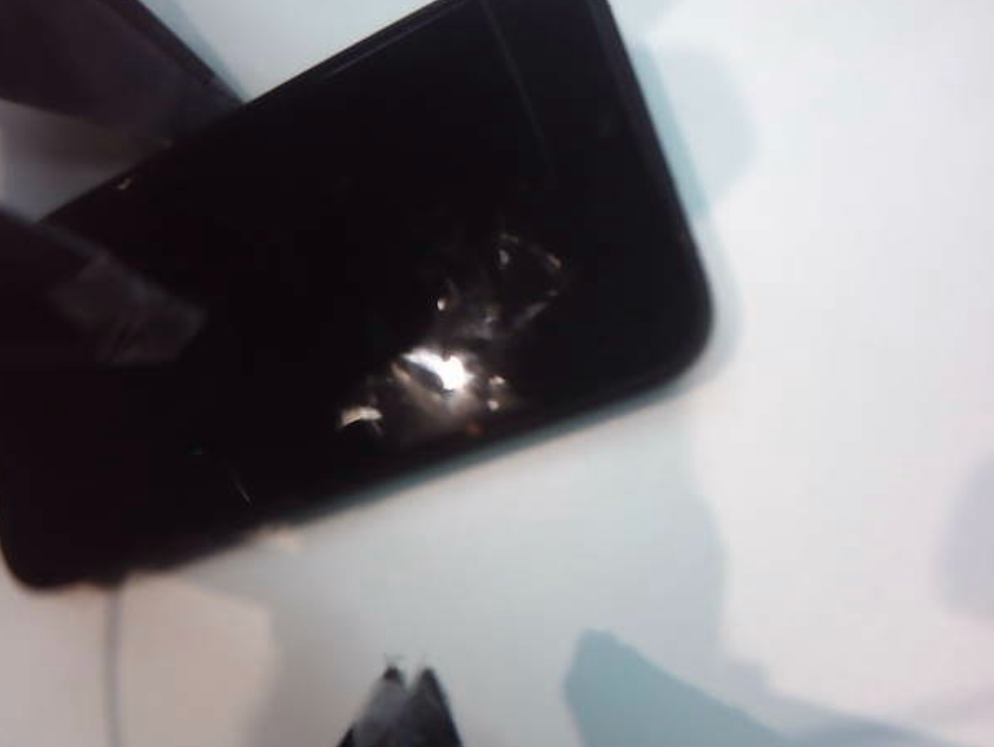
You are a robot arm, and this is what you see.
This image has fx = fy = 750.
the phone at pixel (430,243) from gripper fingertips: 7.4 centimetres
